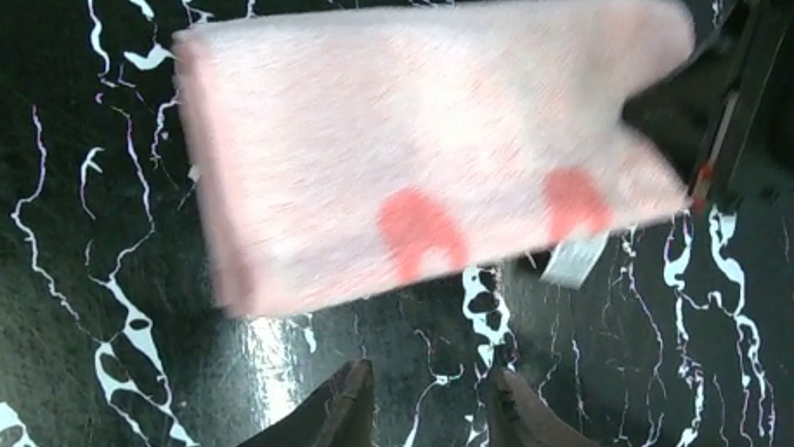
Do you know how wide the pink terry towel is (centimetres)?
Somewhere near 12 cm.
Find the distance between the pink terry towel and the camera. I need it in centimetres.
The depth is 28 cm.
